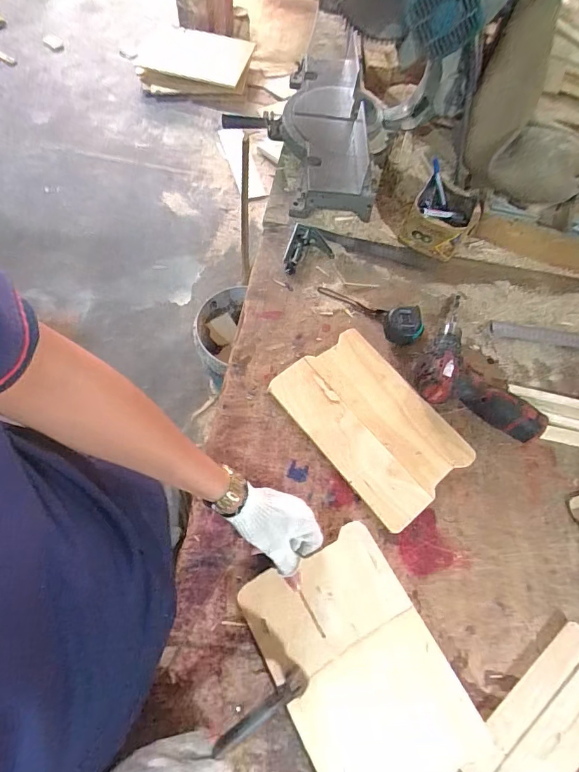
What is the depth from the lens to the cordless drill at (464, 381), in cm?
66.1
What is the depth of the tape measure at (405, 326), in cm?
71.0
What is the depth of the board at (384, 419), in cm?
64.9
